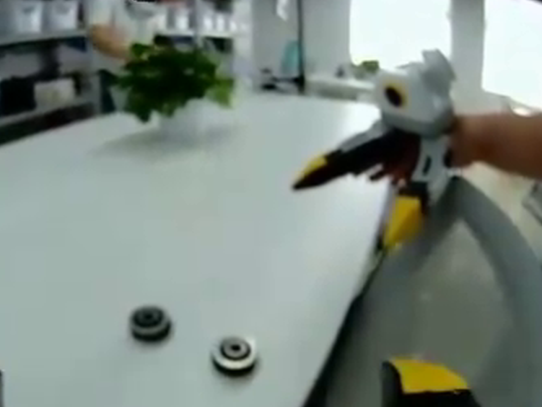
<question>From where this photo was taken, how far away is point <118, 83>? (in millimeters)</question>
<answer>868</answer>
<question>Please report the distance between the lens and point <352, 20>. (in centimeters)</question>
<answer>470.2</answer>
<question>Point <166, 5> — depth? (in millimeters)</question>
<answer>2978</answer>
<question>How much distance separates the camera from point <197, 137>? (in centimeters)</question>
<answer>101.0</answer>
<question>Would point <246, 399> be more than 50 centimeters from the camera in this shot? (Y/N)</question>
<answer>N</answer>
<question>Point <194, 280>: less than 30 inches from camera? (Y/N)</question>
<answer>Y</answer>
